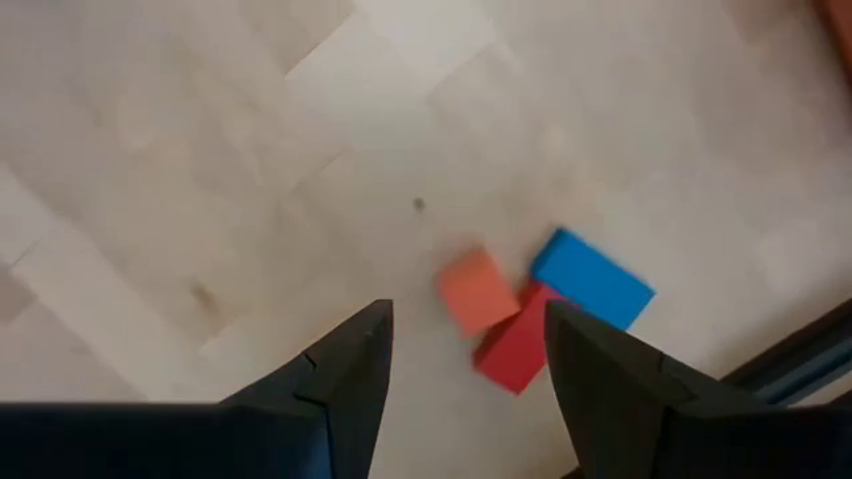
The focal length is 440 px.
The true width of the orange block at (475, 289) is 3.1 cm.
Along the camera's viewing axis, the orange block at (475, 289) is 20.7 cm out.
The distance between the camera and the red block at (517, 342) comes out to 23.0 cm.
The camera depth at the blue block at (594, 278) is 22.2 cm.
